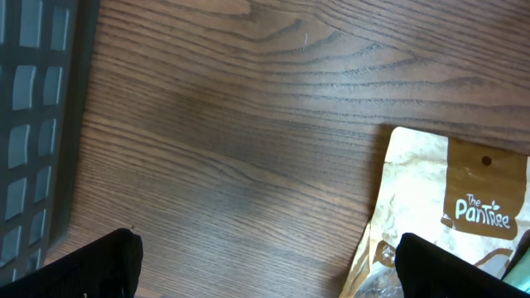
the packet horizontal side vs hand:
right
fingertips to the packet along approach axis (mm):
85
